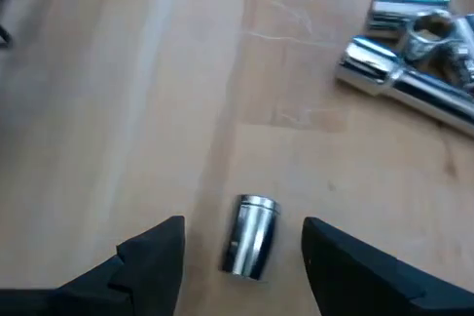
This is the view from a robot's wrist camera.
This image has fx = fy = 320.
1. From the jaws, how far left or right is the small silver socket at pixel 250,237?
right by 0.2 inches
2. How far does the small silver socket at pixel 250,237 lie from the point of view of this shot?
4.0 inches
